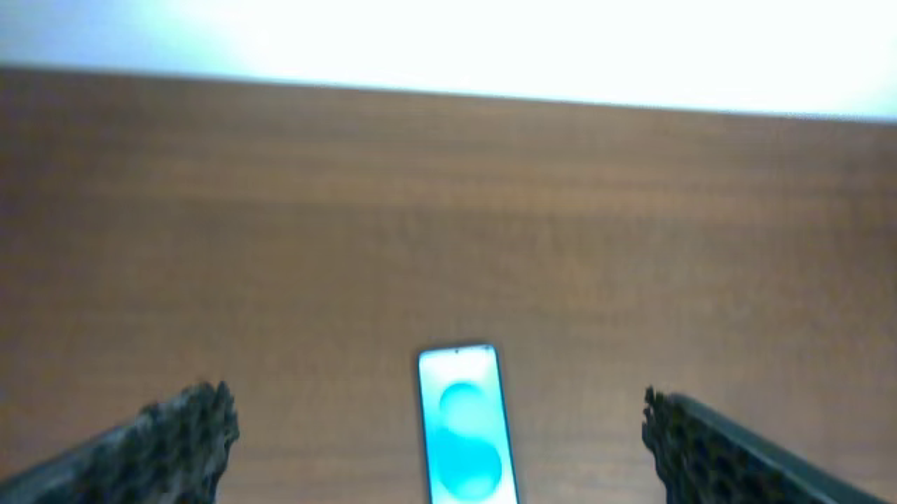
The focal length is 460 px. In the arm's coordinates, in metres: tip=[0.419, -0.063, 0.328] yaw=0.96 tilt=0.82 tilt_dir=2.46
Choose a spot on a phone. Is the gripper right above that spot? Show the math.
Phone: pixel (471, 478)
Going straight down, the gripper lands at: (416, 422)
Offset right in the picture ~ 0.049 m
Offset up in the picture ~ -0.045 m
Picture right, in the arm's axes = (cos(yaw), sin(yaw)) = (cos(0.96), sin(0.96)) = (0.574, 0.819)
Picture up, in the arm's axes = (-sin(yaw), cos(yaw)) = (-0.819, 0.574)
Move = offset right * picture right + offset up * picture up = 0.049 * (0.574, 0.819) + (-0.045) * (-0.819, 0.574) = (0.065, 0.014) m
Target = tip + move = (0.419, -0.063) + (0.065, 0.014) = (0.484, -0.049) m
Distance to move = sqrt(0.065**2 + 0.014**2) = 0.066 m
Lined up (within 0.02 m)? 0.066 >= 0.02, so no
